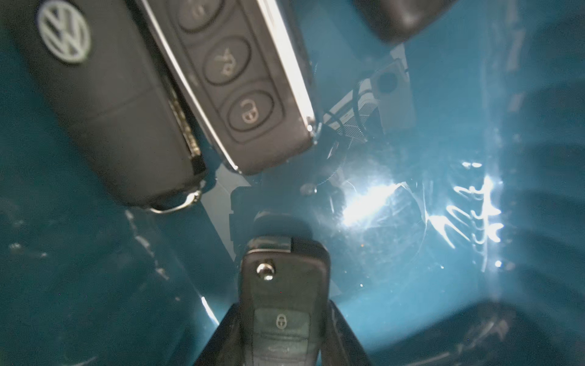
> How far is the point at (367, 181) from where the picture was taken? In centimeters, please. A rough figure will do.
The point at (367, 181) sits about 8 centimeters away.
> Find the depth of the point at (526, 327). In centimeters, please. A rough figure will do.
Looks like 9 centimeters.
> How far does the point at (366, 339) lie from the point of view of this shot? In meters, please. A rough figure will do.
It's roughly 0.10 meters from the lens.
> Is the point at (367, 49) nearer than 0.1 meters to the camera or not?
Yes
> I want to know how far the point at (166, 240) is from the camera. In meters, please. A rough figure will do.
Depth: 0.09 meters.
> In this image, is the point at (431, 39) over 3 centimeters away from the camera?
Yes
